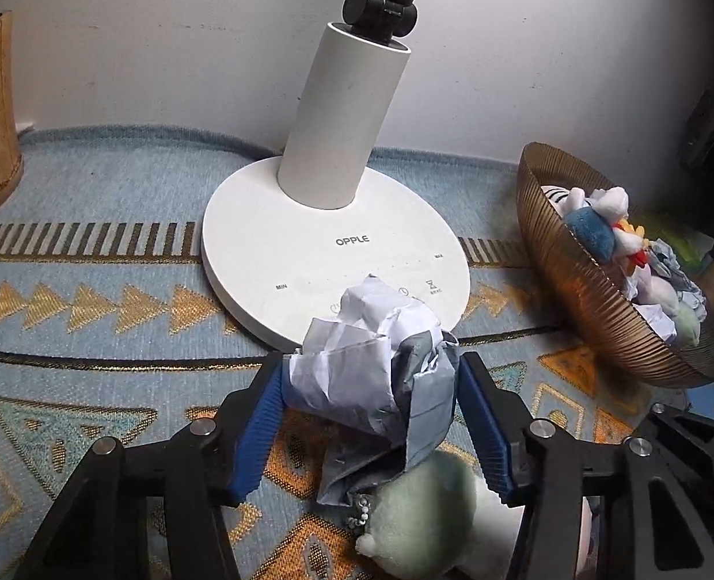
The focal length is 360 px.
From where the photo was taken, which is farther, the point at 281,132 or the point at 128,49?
the point at 281,132

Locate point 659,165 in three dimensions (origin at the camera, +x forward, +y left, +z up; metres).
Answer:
(0.371, -0.465, 0.184)

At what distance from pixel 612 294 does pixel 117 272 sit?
0.258 metres

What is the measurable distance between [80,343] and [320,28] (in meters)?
0.226

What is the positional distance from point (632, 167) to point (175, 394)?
557mm

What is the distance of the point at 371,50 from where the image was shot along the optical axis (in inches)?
5.24

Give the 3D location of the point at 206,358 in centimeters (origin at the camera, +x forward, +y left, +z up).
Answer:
(14.2, 6.5, -3.0)

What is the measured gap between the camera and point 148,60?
0.165 m

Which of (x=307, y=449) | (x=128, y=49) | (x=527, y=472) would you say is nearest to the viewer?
(x=527, y=472)

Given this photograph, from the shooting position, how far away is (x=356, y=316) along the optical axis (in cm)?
11.1

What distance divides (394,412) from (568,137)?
0.356 metres

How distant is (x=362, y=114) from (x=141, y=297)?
14.0cm

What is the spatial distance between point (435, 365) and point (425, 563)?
6.7 cm

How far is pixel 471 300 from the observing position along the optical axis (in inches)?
8.62

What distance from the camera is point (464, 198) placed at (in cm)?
29.9

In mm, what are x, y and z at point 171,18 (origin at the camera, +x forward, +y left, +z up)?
(149, 119, 165)

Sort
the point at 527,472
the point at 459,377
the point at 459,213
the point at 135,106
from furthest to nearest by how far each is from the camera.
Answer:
the point at 459,213 → the point at 135,106 → the point at 459,377 → the point at 527,472

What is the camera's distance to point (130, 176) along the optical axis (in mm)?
189

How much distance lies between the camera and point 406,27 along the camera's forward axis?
13.6cm

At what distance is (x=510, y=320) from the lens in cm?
22.0

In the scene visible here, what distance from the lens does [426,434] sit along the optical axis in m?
0.099

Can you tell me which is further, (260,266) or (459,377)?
(260,266)

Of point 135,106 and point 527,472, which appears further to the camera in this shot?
point 135,106
